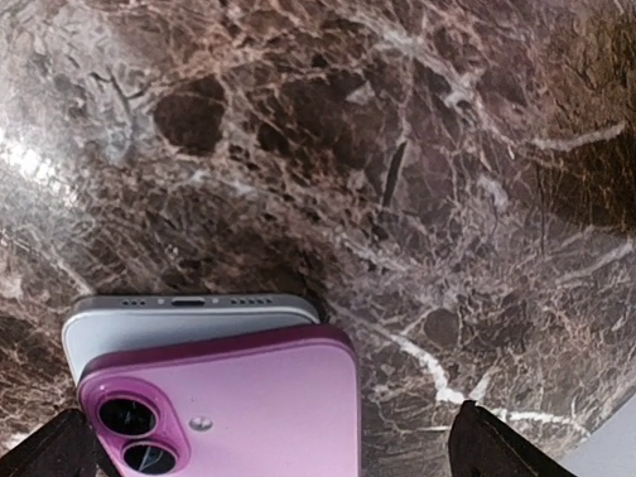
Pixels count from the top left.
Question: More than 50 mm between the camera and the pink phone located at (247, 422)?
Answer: Yes.

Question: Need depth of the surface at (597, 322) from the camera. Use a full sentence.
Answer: As far as I can tell, the surface at (597, 322) is 158 mm from the camera.

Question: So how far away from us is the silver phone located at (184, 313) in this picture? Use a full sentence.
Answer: The estimated depth of the silver phone located at (184, 313) from the camera is 101 mm.

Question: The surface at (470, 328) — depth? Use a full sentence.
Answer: From where the picture was taken, the surface at (470, 328) is about 137 mm away.

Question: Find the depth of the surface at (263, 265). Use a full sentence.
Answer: The camera's distance to the surface at (263, 265) comes out to 108 mm.

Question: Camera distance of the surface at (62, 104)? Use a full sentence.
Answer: The depth of the surface at (62, 104) is 78 mm.

